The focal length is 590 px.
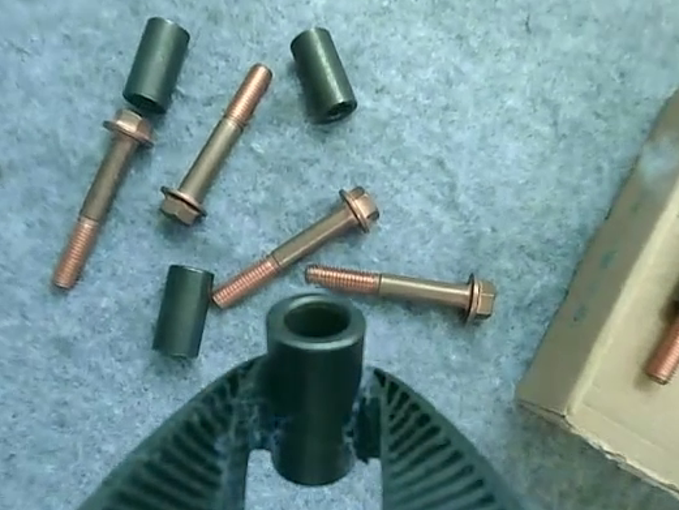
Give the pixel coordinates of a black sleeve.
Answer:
[316, 331]

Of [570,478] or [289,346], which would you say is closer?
[289,346]

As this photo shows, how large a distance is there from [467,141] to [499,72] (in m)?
0.035

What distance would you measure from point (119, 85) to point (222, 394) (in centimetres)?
18.4

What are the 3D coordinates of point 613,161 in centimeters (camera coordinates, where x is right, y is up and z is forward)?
(11.7, 4.0, 25.2)

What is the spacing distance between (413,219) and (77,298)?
14.0cm

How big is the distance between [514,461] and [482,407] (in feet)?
0.078

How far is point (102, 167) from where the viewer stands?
23.7 centimetres

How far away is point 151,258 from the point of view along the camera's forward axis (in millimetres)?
241

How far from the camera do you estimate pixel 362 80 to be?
0.255 metres

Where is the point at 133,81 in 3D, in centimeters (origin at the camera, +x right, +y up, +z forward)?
(-8.2, 6.9, 23.7)

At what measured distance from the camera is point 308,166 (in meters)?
0.249

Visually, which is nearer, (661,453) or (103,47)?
(661,453)

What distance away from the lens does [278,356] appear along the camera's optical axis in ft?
0.357

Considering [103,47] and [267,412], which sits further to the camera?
[103,47]

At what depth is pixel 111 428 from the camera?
231mm

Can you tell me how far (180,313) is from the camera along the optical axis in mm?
224

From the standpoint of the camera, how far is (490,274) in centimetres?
24.3
